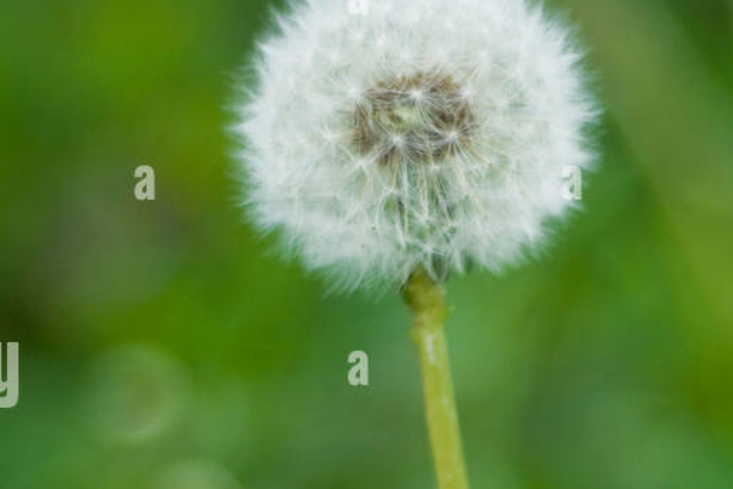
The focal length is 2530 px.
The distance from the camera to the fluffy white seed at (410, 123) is 32.1 centimeters.
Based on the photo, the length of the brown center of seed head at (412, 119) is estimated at 1.6 centimeters.
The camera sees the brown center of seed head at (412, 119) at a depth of 32.0 centimeters.
